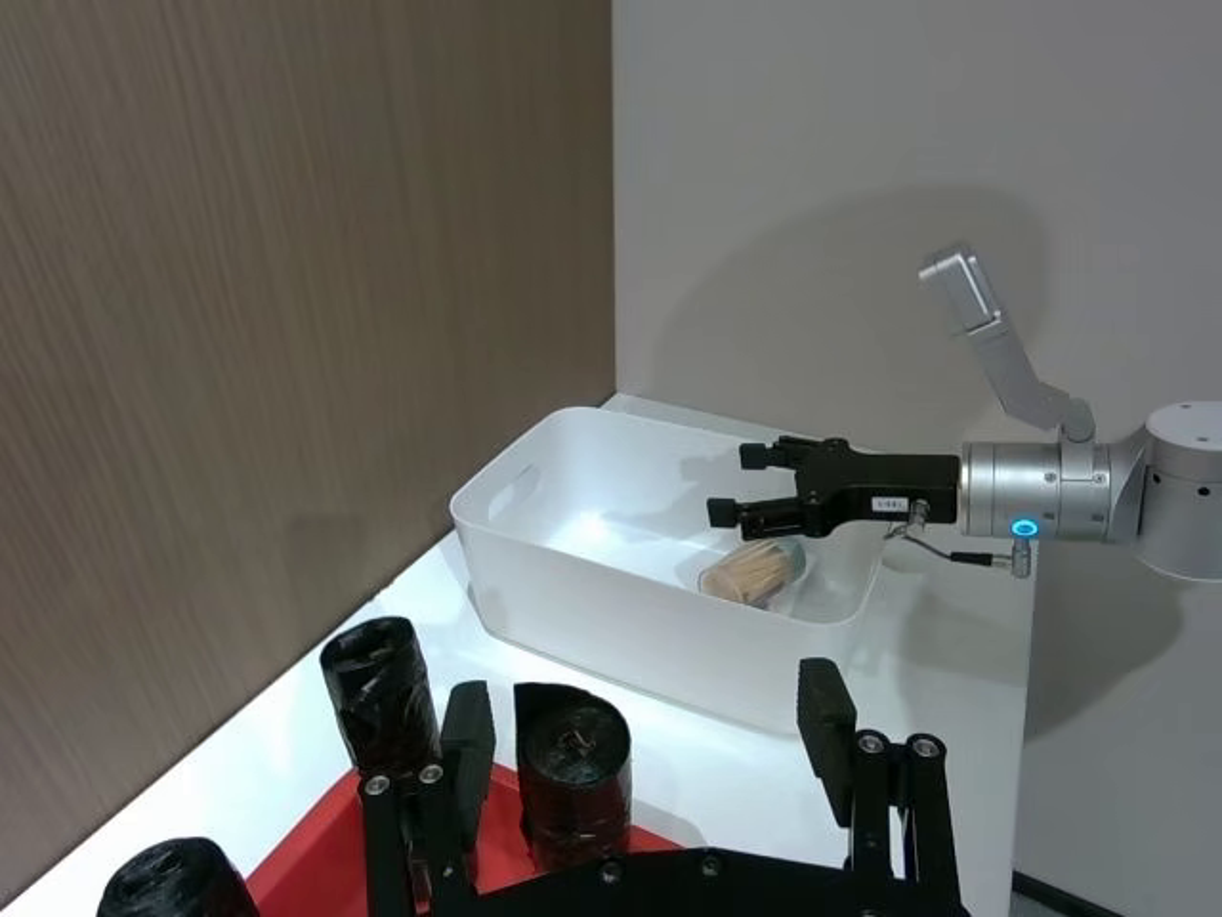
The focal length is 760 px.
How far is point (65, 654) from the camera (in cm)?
41.9
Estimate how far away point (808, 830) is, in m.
0.45
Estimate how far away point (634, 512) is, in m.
0.70
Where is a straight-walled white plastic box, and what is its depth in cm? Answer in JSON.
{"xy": [587, 539], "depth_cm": 69.7}
